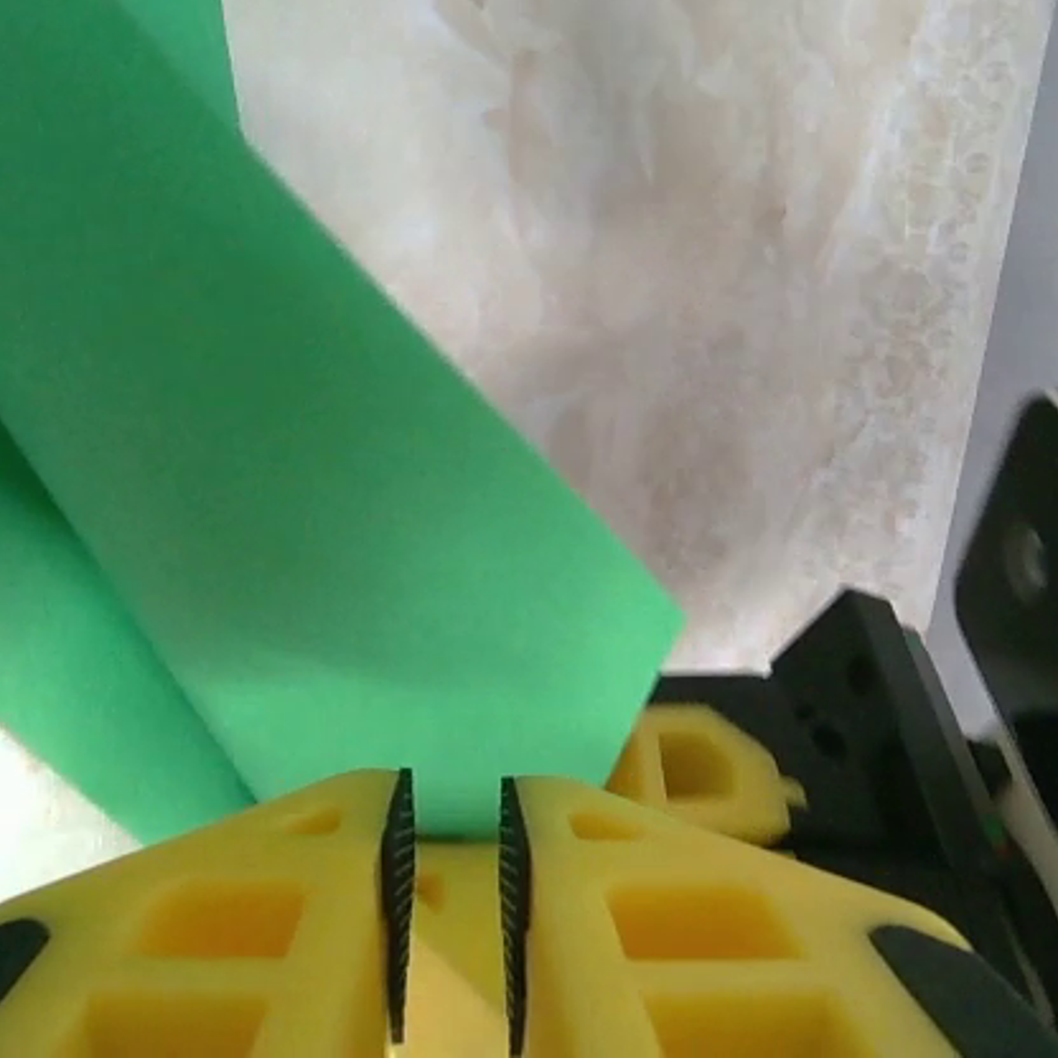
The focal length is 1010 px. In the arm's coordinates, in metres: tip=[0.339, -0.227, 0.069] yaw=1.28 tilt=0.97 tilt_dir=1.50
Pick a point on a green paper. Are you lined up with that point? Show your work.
Green paper: pixel (357, 568)
Going straight down, the gripper lands at: (227, 717)
Gap right in the picture: about 0.007 m
Gap up in the picture: about 0.020 m
Picture right, in the arm's axes = (cos(yaw), sin(yaw)) = (cos(1.28), sin(1.28)) = (0.287, 0.958)
Picture up, in the arm's axes = (-sin(yaw), cos(yaw)) = (-0.958, 0.287)
Move = gap right * picture right + gap up * picture up = 0.007 * (0.287, 0.958) + 0.020 * (-0.958, 0.287) = (-0.017, 0.012) m
New position = tip + move = (0.339, -0.227) + (-0.017, 0.012) = (0.322, -0.215) m
Distance to move = sqrt((-0.017)^2 + 0.012^2) = 0.021 m
Lined up (within 0.02 m)? 0.021 >= 0.02, so no
